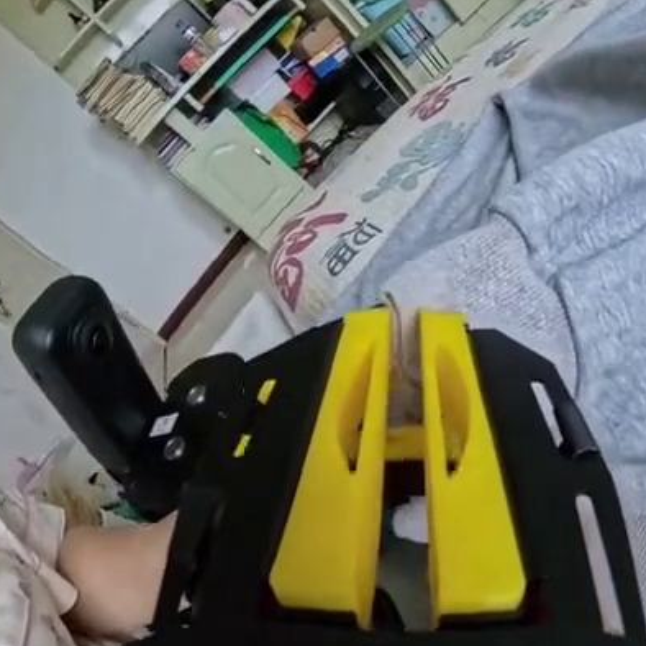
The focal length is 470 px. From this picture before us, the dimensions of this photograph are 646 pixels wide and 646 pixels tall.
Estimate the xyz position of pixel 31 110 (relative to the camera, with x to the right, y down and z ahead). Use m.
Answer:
(-2.217, -1.545, 2.954)

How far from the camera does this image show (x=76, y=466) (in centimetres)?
160.4

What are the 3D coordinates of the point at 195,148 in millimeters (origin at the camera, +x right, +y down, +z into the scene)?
(-819, -1083, 2791)

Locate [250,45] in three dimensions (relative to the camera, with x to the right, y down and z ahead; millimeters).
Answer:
(-517, -1766, 2699)

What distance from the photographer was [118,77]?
8.347 feet

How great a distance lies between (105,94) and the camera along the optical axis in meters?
2.553

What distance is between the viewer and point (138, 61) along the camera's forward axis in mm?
2828

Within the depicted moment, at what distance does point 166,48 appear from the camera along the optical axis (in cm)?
282.9

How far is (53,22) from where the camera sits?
274.6 centimetres

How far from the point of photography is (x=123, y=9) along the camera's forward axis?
2.787 meters

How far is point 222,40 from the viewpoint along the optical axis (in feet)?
8.541

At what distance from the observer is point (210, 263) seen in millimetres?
3765
